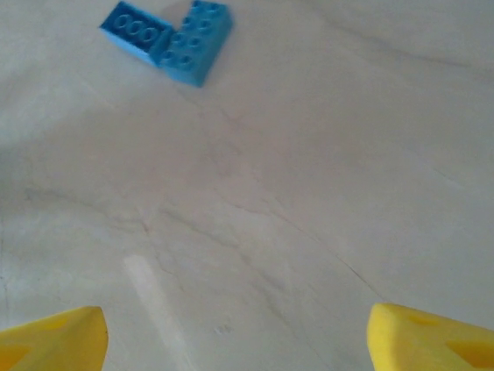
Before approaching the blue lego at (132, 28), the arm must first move 8.4 cm to the left and 7.0 cm up.
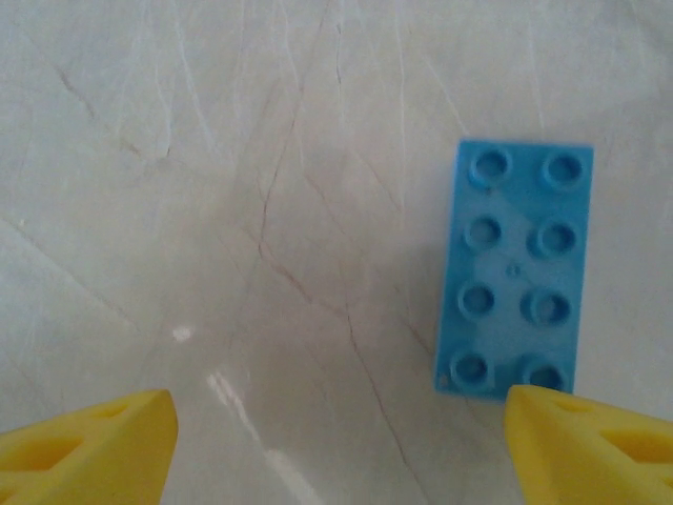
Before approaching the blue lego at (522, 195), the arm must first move 4.4 cm to the right and 4.1 cm up.
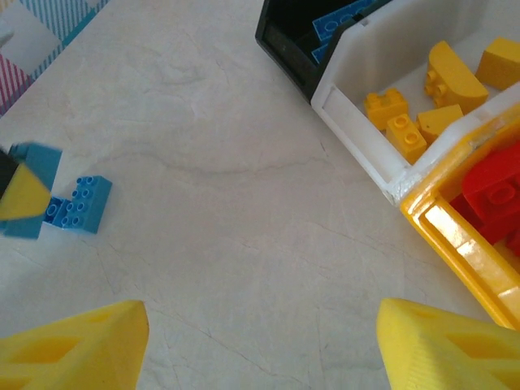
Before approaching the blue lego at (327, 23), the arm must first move 7.0 cm to the right and 8.7 cm up.
